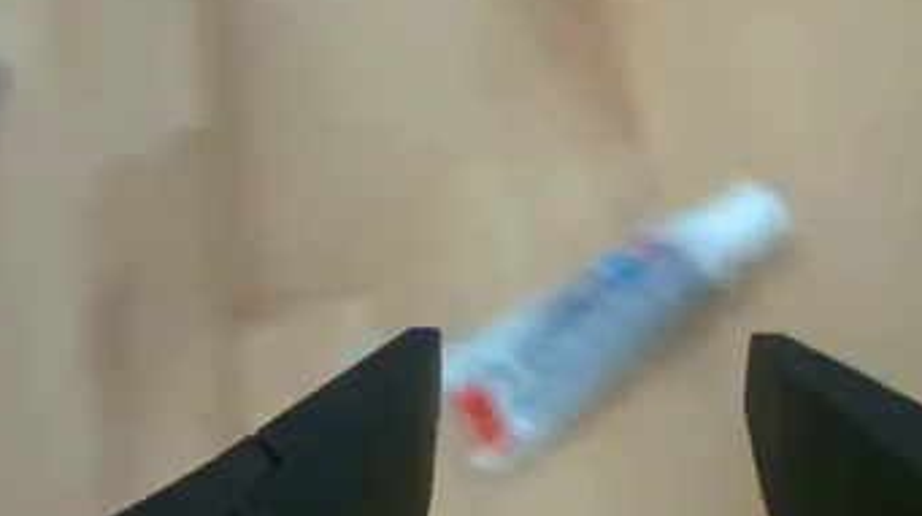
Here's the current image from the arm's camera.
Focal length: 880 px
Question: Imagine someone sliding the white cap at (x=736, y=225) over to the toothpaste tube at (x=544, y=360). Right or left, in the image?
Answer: left

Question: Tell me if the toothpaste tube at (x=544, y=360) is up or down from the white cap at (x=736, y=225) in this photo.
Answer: down

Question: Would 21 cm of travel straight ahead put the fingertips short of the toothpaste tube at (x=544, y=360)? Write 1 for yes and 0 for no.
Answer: 0

